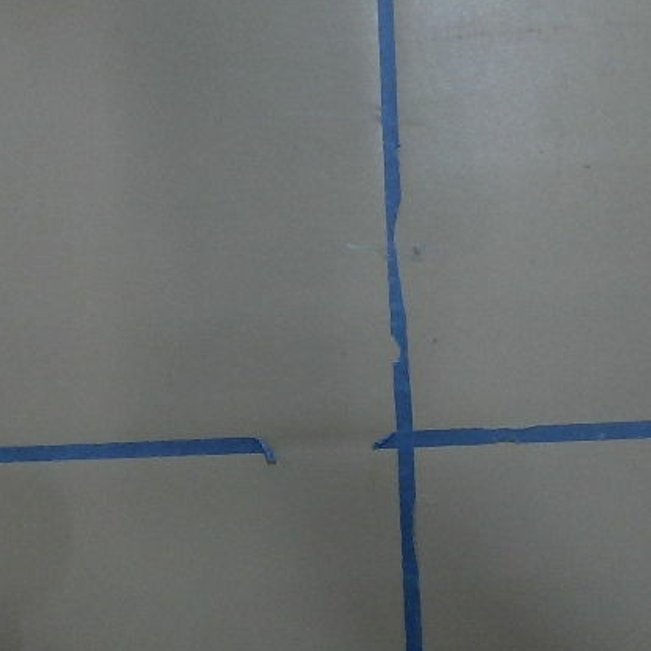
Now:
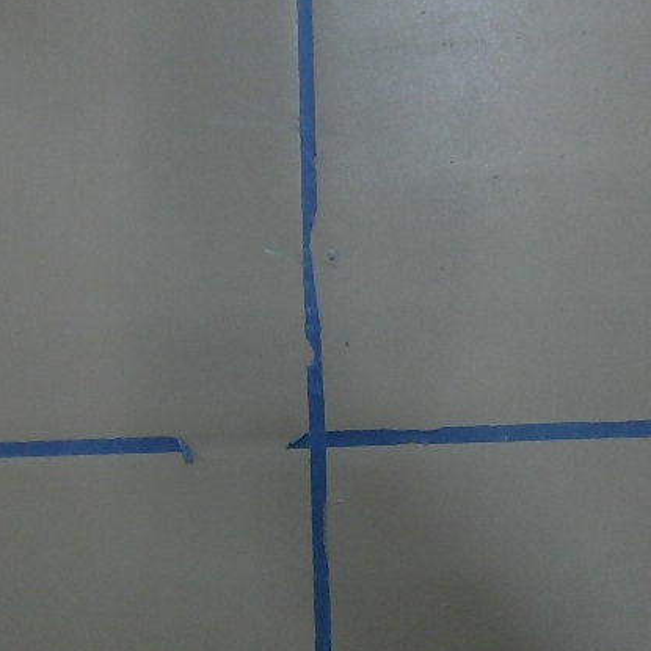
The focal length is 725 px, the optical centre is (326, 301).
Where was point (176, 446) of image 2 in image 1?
[258, 447]
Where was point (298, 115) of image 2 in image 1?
[380, 104]
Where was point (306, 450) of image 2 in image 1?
[394, 451]
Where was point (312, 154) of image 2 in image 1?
[395, 145]
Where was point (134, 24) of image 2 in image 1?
[206, 12]
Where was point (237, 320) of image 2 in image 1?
[319, 317]
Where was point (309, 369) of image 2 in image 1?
[396, 366]
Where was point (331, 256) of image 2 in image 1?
[417, 250]
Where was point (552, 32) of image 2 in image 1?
[644, 17]
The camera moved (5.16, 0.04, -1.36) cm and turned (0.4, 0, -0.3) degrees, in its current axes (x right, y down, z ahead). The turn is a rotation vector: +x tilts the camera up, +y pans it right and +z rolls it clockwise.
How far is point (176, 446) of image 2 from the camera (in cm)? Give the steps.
In image 1: (258, 447)
Lens distortion: small
With the camera's turn undone = (258, 447) rotated by (-0.4, 0, 0.3) degrees = (257, 452)
Shift in x = 257 - 176 = 81 px
Pixels from centre = 257 - 326 = -69 px
Depth = (focal length · move right - pixels from centre · move ahead) / shift = (725 · 5.16 - (-69) · (-1.36)) / 81 = (3741 - 93.84) / 81 = 3647.16 / 81 = 45.0 cm
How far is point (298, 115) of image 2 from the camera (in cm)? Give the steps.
In image 1: (380, 104)
Lens distortion: small
With the camera's turn undone = (380, 104) rotated by (-0.4, 0, 0.3) degrees = (381, 110)
Shift in x = 381 - 298 = 83 px
Pixels from centre = 381 - 326 = 55 px
Depth = (focal length · move right - pixels from centre · move ahead) / shift = (725 · 5.16 - 55 · (-1.36)) / 83 = (3741 - (-74.8)) / 83 = 3815.8 / 83 = 46.0 cm
